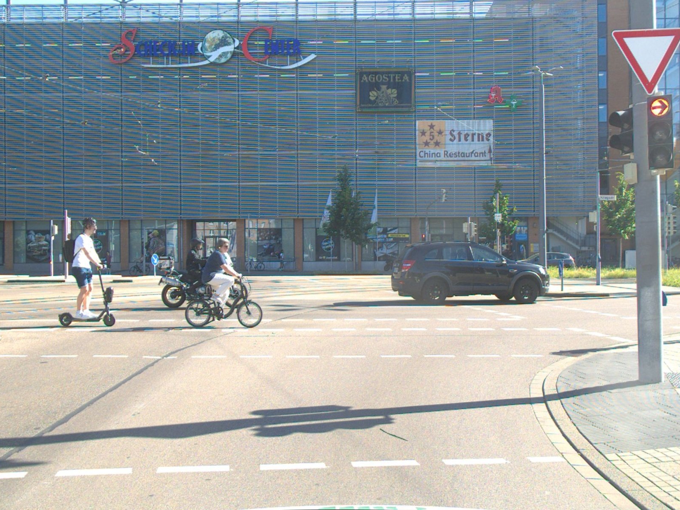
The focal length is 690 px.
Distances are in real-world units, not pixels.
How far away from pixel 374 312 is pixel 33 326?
7.48m

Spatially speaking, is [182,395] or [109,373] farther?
[109,373]

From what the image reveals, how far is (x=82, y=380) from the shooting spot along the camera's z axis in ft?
26.3

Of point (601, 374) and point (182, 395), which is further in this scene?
point (601, 374)

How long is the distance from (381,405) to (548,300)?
48.0ft

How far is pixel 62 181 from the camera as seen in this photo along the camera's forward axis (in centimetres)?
6281

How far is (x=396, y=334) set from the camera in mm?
12685

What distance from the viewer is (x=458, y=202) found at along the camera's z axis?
2458 inches

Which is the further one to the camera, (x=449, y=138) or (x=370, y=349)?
(x=449, y=138)

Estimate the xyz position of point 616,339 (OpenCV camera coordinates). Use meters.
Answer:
(4.91, 1.44, 12.25)

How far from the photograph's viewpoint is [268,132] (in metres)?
63.0

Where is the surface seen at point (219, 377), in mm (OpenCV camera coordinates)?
(-1472, 1416, 8356)

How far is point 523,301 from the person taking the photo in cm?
2002

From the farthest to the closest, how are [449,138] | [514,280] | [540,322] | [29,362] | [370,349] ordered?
[449,138] → [514,280] → [540,322] → [370,349] → [29,362]

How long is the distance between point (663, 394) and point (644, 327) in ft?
24.0

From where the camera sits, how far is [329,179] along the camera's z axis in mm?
62524

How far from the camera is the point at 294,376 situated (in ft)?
27.9

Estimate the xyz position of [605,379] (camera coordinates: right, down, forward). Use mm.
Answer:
(3196, 1427, 8293)

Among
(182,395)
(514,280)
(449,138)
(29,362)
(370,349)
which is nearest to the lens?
(182,395)

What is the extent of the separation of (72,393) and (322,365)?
329 cm

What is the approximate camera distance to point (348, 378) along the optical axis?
27.5ft

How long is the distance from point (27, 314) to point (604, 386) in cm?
1297

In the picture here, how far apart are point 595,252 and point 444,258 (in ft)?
154
